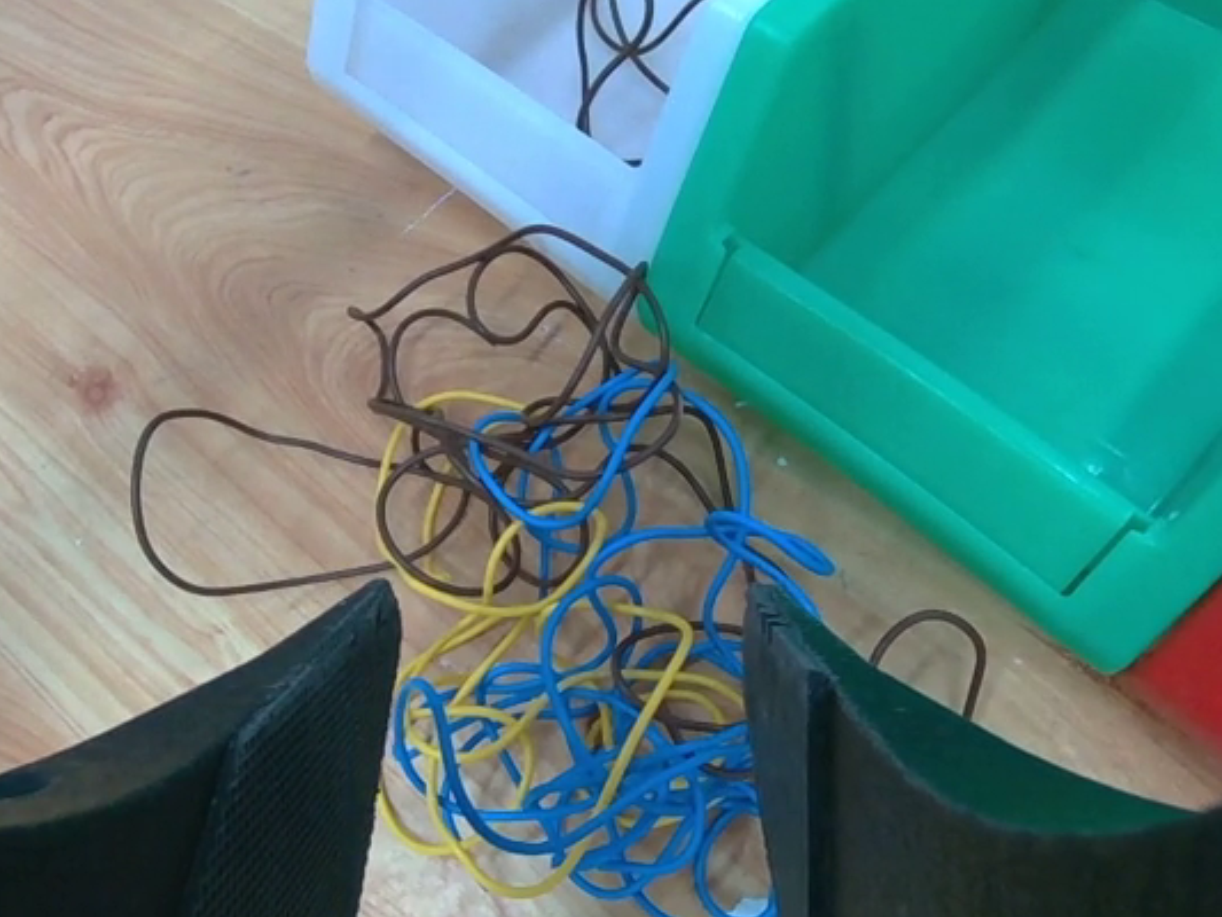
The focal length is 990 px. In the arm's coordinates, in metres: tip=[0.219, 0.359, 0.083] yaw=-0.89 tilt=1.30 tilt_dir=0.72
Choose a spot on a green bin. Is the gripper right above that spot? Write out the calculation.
Green bin: at (1117, 237)
Spot straight below the gripper: (626, 698)
Error right in the image ≈ 0.120 m
Error up in the image ≈ 0.109 m
Image right, in the arm's axes = (cos(yaw), sin(yaw)) = (cos(-0.89), sin(-0.89)) = (0.629, -0.777)
Image up, in the arm's axes = (-sin(yaw), cos(yaw)) = (0.777, 0.629)
Move = error right · image right + error up · image up = 0.120 · (0.629, -0.777) + 0.109 · (0.777, 0.629) = (0.160, -0.025) m
Target = tip + move = (0.219, 0.359) + (0.160, -0.025) = (0.379, 0.334) m
Distance to move = √(0.160² + (-0.025)²) = 0.162 m
Lined up (within 0.02 m)? 0.162 ≥ 0.02, so no
